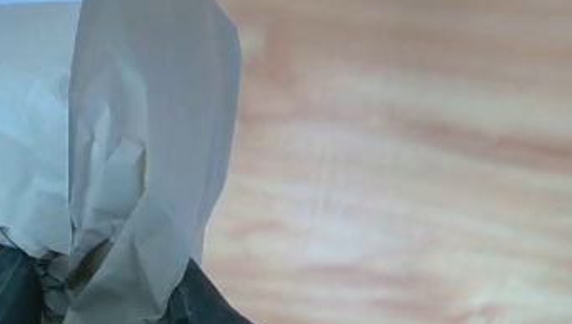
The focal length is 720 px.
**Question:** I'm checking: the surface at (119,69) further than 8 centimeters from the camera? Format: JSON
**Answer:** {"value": true}

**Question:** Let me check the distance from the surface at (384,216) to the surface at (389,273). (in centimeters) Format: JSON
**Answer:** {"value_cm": 3.5}

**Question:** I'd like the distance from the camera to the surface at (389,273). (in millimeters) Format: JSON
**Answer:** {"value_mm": 456}

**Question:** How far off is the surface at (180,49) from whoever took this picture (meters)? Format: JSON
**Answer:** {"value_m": 0.151}

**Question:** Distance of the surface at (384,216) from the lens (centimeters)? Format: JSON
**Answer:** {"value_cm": 45.2}

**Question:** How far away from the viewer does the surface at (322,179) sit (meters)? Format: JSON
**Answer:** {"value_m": 0.448}

